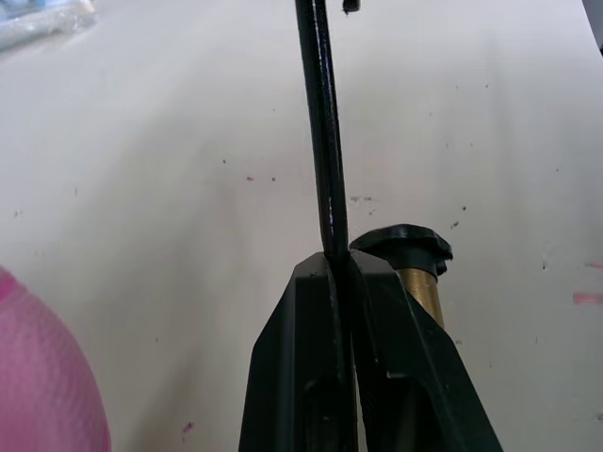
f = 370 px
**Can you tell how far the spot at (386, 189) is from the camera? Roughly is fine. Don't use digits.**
two hundred twenty-five millimetres

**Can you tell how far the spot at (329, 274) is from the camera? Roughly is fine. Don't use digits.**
seventy-eight millimetres

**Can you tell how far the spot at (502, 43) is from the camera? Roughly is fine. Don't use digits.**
three hundred twenty-three millimetres

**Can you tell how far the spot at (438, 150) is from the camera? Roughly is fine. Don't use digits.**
two hundred forty-three millimetres

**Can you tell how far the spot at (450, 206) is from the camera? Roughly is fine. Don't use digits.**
two hundred eleven millimetres

